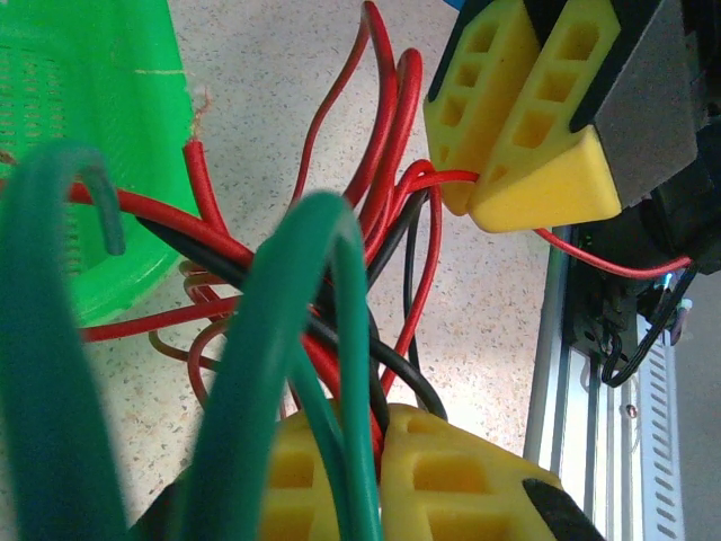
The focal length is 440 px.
> If I'm looking through this camera, how far away is the spot at (658, 150)?
[A] 21.3 centimetres
[B] 11.6 centimetres
[C] 39.2 centimetres
[D] 72.0 centimetres
[B] 11.6 centimetres
> Would the spot at (266, 197) be more than 10 centimetres from the camera in this shot?
[A] Yes
[B] No
[A] Yes
> Tell me the depth offset from the spot at (69, 43) to the spot at (347, 24).
[A] 14.5 centimetres
[B] 21.7 centimetres
[A] 14.5 centimetres
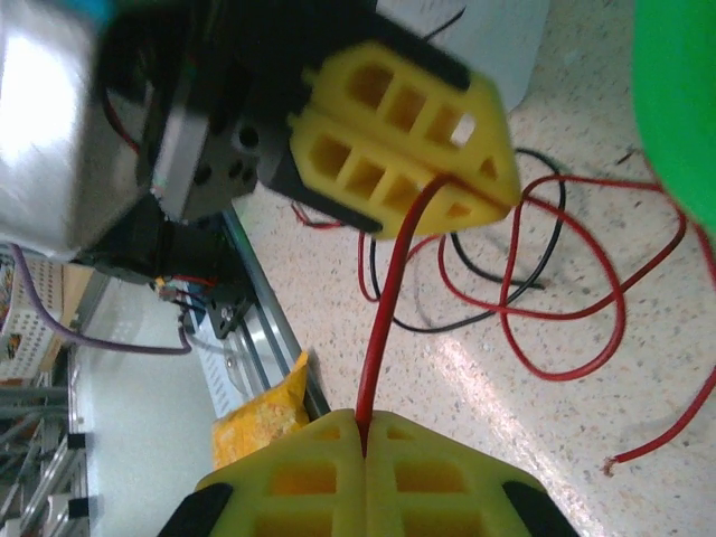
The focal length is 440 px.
> If I'm looking through this camera, how far away is the spot at (95, 308)?
[A] 52.6 centimetres
[B] 84.2 centimetres
[B] 84.2 centimetres
> Would the spot at (401, 349) be more than 16 centimetres from the camera in this shot?
[A] No
[B] Yes
[B] Yes
> Tell me the depth offset from the spot at (251, 135) to the spot at (151, 215).
[A] 29.5 centimetres
[B] 47.7 centimetres
[A] 29.5 centimetres
